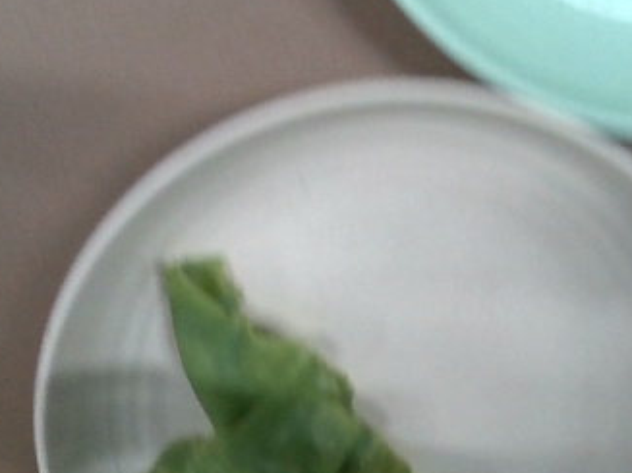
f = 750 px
Question: For this image, determine the depth of the surface at (269,10). Reply in plain English.
Answer: Estimated at 199 mm.

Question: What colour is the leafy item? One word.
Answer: Green

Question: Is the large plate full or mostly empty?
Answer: The large plate looks mostly empty in this view.

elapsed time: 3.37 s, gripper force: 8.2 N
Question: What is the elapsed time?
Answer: The elapsed time is 3.37 s.

Question: At what distance from the camera does the surface at (138,76) appear? Reply in plain English.
Answer: Estimated at 204 mm.

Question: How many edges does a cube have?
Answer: A cube has 12 edges.

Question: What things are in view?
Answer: A green leafy item on a pale grey plate, part of a mint-coloured dish, and a brownish surface are in view.

Question: Are the camera and the spot at (574,389) more than 380 mm apart? Write 1 for yes and 0 for no.
Answer: 0

Question: distance between the surface at (138,76) and the surface at (269,10)? Reply in plain English.
Answer: I get 39 mm.

